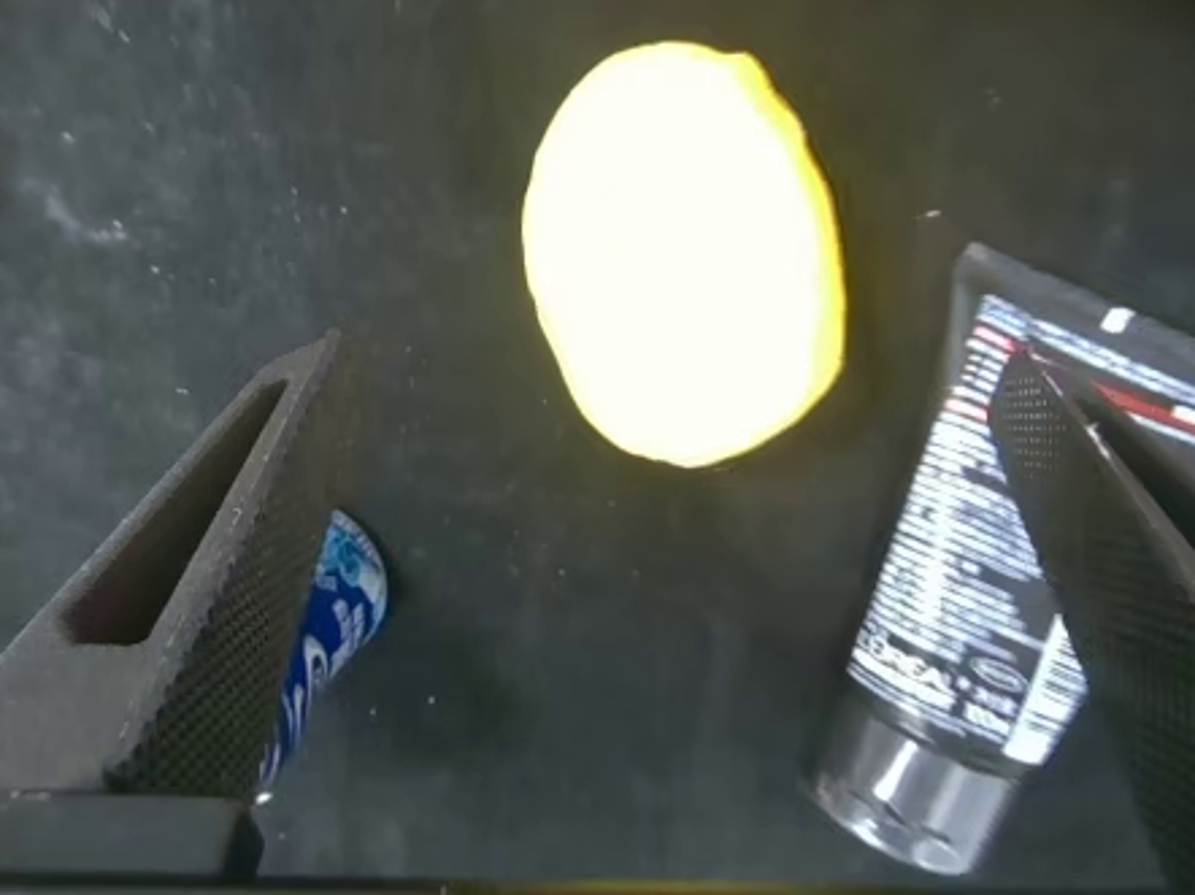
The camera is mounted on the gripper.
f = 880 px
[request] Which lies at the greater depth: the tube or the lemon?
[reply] The tube
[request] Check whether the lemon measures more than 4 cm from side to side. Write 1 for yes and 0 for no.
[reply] 1
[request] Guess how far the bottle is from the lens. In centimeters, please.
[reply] About 20.7 cm
